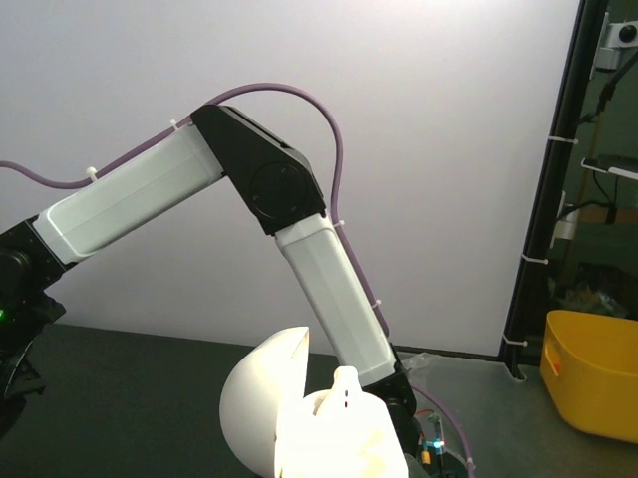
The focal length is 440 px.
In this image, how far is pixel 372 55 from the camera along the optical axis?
2.276ft

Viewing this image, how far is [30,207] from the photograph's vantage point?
803mm

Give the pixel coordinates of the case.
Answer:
(260, 413)

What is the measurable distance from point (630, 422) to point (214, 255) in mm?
701

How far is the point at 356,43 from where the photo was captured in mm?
691

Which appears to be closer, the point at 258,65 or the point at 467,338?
the point at 258,65

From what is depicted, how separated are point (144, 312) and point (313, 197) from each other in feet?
1.919

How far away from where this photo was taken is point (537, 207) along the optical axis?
0.720m

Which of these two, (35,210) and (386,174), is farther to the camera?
(35,210)

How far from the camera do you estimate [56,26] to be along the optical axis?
71.9cm

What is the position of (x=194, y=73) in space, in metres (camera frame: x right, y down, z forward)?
(-0.202, -0.272, 0.723)

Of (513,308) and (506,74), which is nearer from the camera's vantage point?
(506,74)

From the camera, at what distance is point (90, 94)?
744 millimetres

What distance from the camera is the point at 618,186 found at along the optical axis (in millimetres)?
712

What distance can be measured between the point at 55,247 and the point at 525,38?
2.299 feet

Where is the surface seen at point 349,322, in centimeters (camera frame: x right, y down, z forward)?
(3.1, 8.2, 42.5)

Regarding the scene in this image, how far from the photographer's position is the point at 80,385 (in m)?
0.636

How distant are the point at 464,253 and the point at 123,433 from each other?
1.946 ft

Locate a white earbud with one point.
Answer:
[344, 390]
